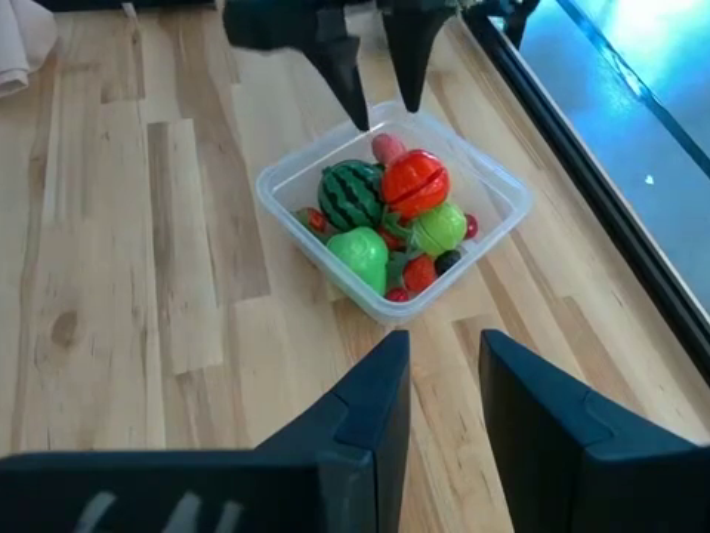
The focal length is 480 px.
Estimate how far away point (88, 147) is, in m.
0.468
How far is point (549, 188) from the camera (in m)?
0.505
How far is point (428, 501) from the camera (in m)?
0.325
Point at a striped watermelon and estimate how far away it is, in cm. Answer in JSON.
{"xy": [348, 191], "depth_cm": 39.3}
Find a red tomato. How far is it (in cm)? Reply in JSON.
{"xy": [414, 176], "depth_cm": 37.5}
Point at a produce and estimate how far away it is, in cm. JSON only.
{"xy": [358, 246], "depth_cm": 37.3}
